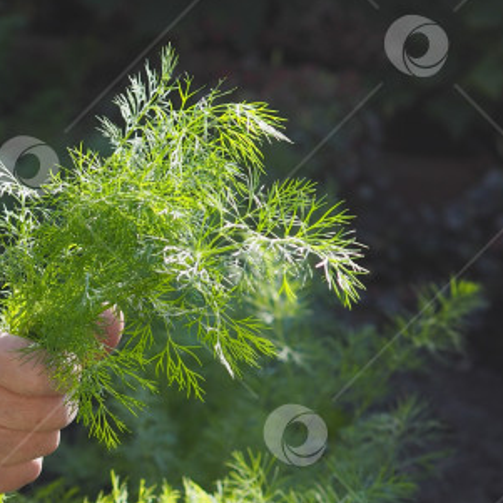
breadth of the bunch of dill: 169mm
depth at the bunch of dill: 1104mm
